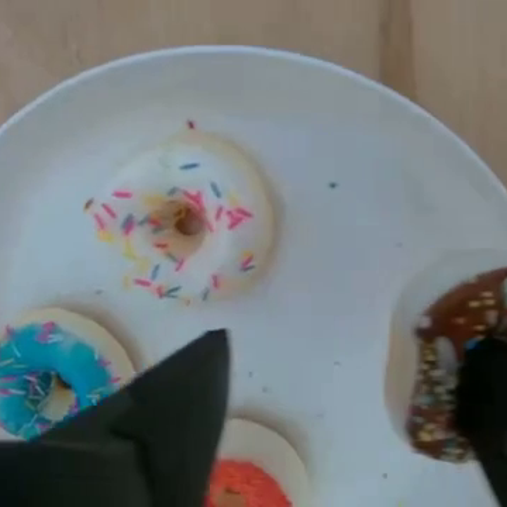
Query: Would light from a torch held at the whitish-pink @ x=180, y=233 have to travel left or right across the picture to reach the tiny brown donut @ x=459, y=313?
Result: Right
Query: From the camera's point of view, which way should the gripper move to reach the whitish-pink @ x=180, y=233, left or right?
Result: Left
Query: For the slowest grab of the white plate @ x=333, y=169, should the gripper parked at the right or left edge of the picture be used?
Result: Left
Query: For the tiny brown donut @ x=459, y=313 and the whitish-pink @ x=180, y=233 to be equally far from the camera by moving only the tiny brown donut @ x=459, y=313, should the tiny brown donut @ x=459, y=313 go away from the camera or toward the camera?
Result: Away from the camera
